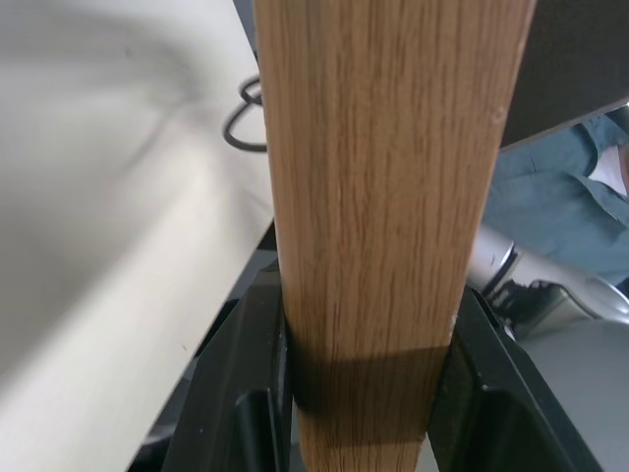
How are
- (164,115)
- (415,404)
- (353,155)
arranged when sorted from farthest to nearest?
(164,115) → (415,404) → (353,155)

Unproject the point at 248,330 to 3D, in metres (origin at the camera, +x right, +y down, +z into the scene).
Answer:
(-0.011, 0.015, 0.064)

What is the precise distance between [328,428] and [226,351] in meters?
0.031

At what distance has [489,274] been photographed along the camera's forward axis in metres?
0.329

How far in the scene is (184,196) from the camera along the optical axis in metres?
0.291

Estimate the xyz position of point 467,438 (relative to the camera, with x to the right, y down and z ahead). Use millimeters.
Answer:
(25, 32, 62)

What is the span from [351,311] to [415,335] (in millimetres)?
12

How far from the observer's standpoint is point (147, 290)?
23.5 centimetres

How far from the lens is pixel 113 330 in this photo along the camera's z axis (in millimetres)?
206

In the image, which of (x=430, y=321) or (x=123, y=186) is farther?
(x=123, y=186)

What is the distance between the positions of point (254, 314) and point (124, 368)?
177 millimetres

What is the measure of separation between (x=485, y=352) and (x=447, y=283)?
0.014 meters

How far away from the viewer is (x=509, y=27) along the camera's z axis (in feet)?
0.155

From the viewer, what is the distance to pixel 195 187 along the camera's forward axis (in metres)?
0.306

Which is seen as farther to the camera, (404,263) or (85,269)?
(85,269)

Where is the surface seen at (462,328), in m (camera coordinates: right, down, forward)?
(0.025, 0.016, 0.066)

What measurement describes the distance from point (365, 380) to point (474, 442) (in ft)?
0.065

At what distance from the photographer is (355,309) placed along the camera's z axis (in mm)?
61

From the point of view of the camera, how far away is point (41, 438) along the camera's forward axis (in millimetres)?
162

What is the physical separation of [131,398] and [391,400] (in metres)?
0.186

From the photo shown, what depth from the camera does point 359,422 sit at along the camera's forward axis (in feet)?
0.247

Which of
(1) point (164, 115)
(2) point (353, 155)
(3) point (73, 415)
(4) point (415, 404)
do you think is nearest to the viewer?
(2) point (353, 155)

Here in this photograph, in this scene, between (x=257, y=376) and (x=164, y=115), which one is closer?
(x=257, y=376)
